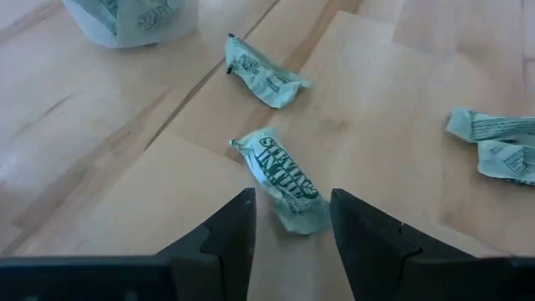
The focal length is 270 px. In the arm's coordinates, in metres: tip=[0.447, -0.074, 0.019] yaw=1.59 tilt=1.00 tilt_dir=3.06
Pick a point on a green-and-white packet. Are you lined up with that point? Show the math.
Green-and-white packet: pixel (302, 207)
Where the gripper would land if lowered vertically: (294, 200)
Gap right in the picture ~ 0.003 m
Gap up in the picture ~ -0.004 m
Picture right, in the arm's axes = (cos(yaw), sin(yaw)) = (cos(1.59), sin(1.59)) = (-0.019, 1.000)
Picture up, in the arm's axes = (-sin(yaw), cos(yaw)) = (-1.000, -0.019)
Move = gap right * picture right + gap up * picture up = 0.003 * (-0.019, 1.000) + (-0.004) * (-1.000, -0.019) = (0.004, 0.003) m
New position = tip + move = (0.447, -0.074) + (0.004, 0.003) = (0.451, -0.071) m
Length of the move = sqrt(0.004**2 + 0.003**2) = 0.005 m
Lined up (within 0.02 m)? 0.005 < 0.02, so yes
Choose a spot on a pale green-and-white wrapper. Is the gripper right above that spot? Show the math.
Pale green-and-white wrapper: pixel (506, 158)
Where the gripper would land if lowered vertically: (294, 200)
Gap right in the picture ~ 0.097 m
Gap up in the picture ~ 0.020 m
Picture right, in the arm's axes = (cos(yaw), sin(yaw)) = (cos(1.59), sin(1.59)) = (-0.019, 1.000)
Picture up, in the arm's axes = (-sin(yaw), cos(yaw)) = (-1.000, -0.019)
Move = gap right * picture right + gap up * picture up = 0.097 * (-0.019, 1.000) + 0.020 * (-1.000, -0.019) = (-0.022, 0.097) m
New position = tip + move = (0.447, -0.074) + (-0.022, 0.097) = (0.425, 0.023) m
Length of the move = sqrt((-0.022)**2 + 0.097**2) = 0.099 m
Lined up (within 0.02 m)? 0.099 >= 0.02, so no
